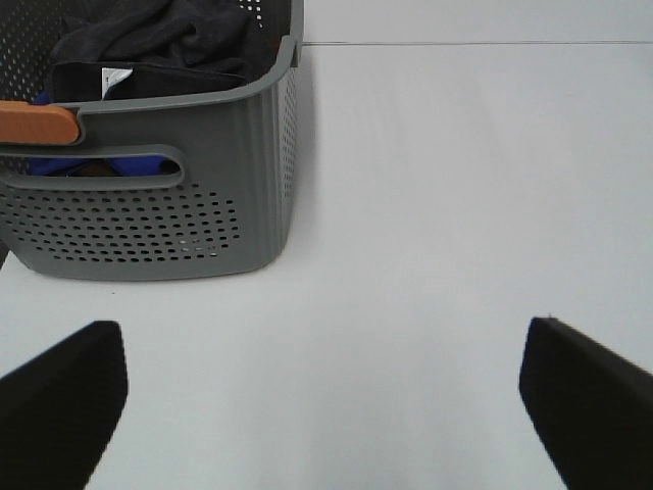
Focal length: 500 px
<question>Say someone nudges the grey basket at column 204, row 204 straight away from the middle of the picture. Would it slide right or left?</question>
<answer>left</answer>
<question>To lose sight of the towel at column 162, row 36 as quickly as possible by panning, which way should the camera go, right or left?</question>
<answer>right</answer>
